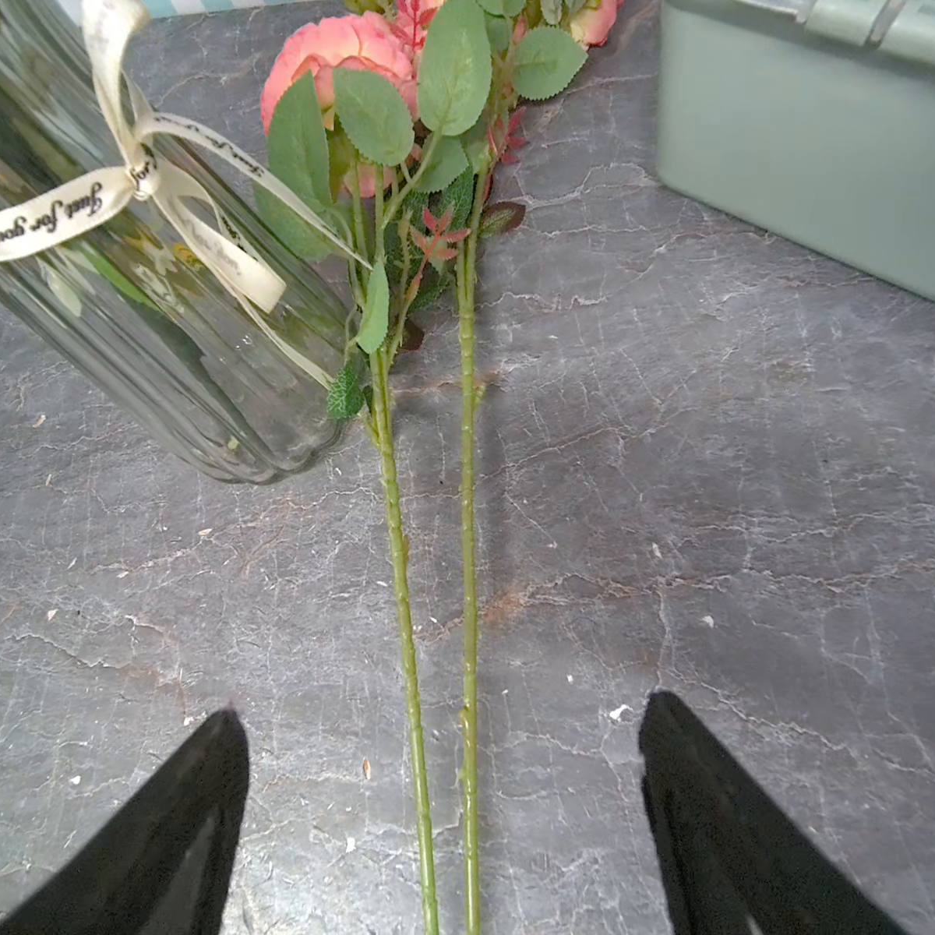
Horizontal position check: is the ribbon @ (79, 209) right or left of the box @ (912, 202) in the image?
left

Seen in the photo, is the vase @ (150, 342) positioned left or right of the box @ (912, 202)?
left

